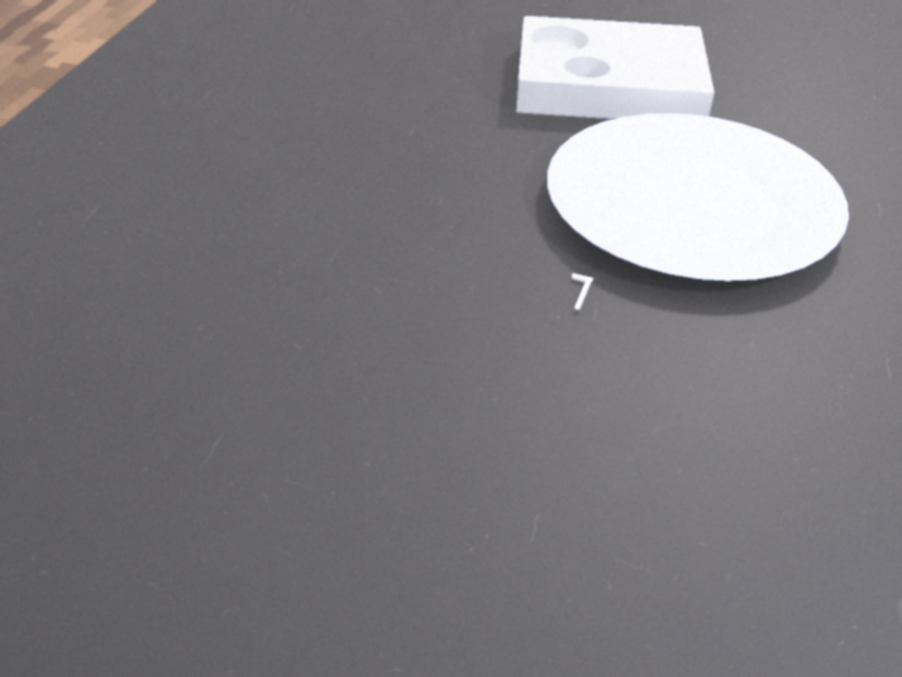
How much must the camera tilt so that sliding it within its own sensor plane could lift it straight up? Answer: 42°.
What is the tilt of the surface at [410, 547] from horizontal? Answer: 0°.
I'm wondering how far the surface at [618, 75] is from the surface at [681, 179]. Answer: 4.6 inches.
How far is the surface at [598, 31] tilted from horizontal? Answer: 0°.
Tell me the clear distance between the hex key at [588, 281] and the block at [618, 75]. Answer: 8.1 inches.
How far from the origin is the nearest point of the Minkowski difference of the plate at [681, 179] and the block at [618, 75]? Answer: 0.5 inches.
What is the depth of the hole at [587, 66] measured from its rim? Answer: 0.6 inches.
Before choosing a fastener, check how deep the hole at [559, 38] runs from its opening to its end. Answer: 0.4 inches.
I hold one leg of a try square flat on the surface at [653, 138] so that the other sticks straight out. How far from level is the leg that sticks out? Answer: 75°.
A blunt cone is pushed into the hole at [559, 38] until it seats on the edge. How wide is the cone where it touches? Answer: 1.9 inches.
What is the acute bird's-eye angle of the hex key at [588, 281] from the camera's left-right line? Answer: 70°.
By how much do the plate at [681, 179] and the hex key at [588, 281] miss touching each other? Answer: 0.8 inches.
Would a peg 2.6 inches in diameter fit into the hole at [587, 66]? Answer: No.
